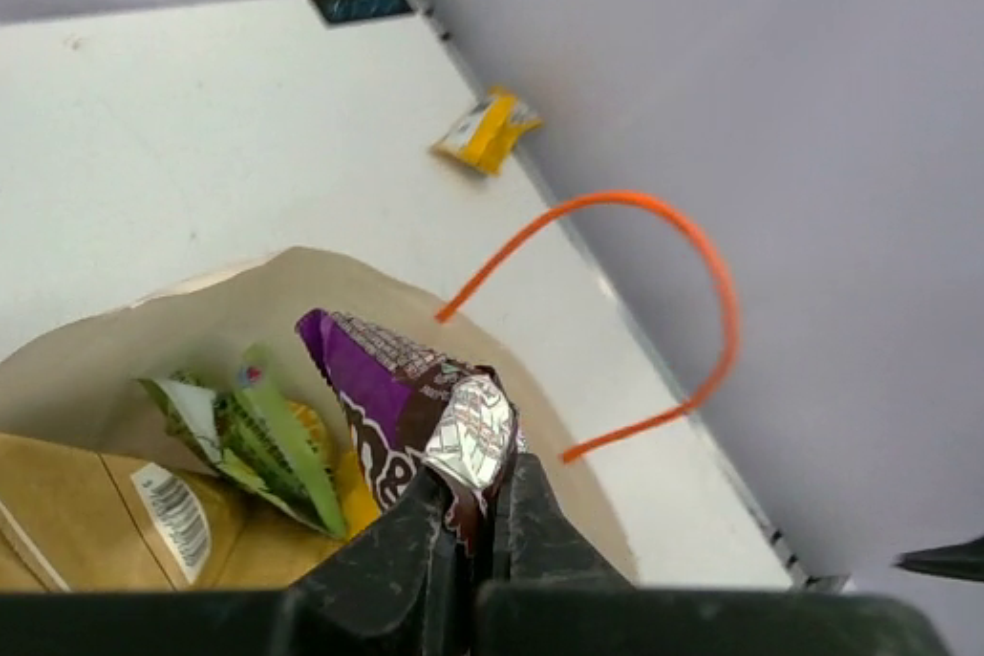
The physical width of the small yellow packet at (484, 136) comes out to 5.2 cm.
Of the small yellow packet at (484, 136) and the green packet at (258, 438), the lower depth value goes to the green packet.
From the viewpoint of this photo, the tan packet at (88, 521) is 23.5 cm away.
